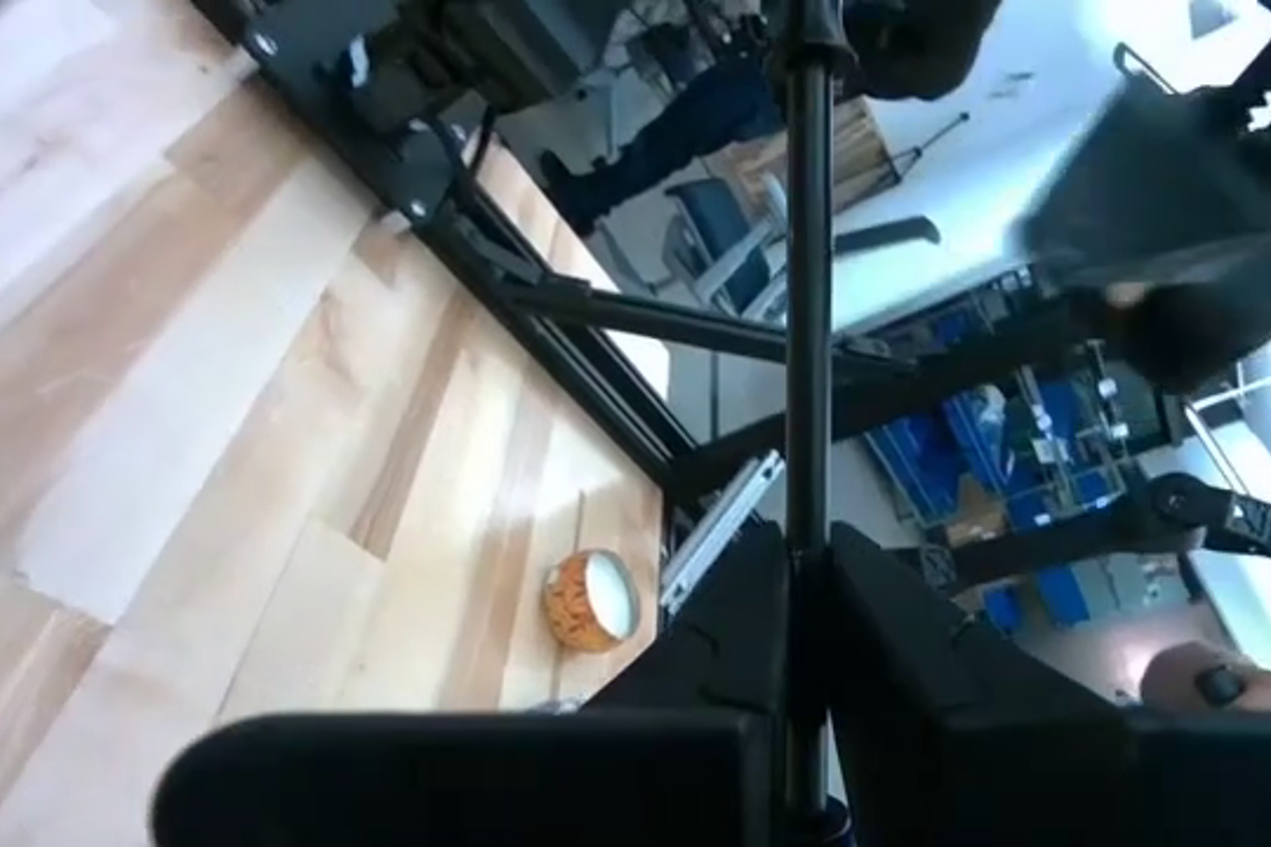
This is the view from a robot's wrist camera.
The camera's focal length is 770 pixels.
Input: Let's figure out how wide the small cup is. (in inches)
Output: 2.3 inches.
